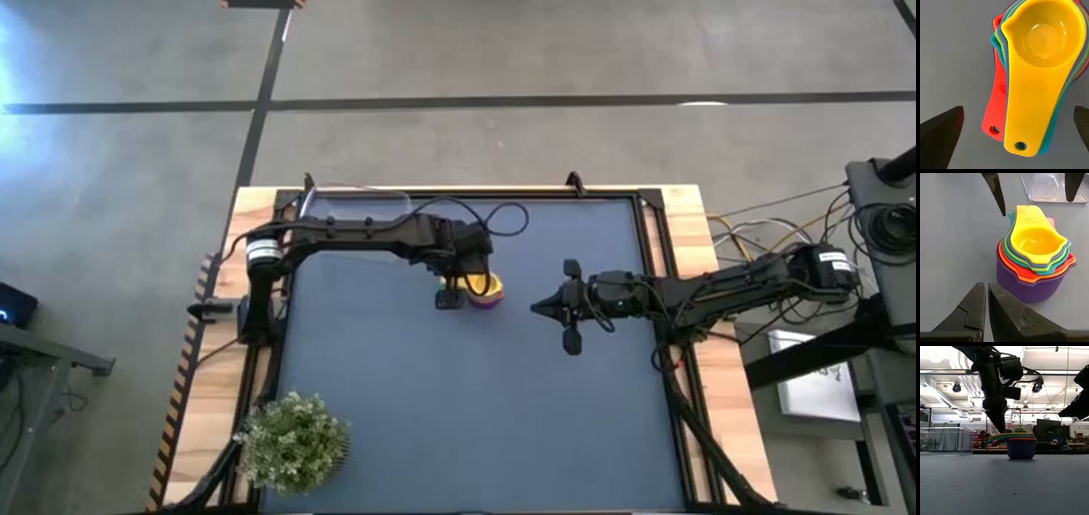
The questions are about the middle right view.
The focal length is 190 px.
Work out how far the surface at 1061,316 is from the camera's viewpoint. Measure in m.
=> 0.23 metres, roughly.
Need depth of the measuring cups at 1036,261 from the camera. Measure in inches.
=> Roughly 8 inches from the viewpoint.
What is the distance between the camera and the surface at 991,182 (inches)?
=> About 9 inches from the camera.
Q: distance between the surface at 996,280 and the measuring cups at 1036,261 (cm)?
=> They're about 8 centimetres apart.
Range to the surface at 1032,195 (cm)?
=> About 45 centimetres.
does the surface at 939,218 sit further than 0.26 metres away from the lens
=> yep
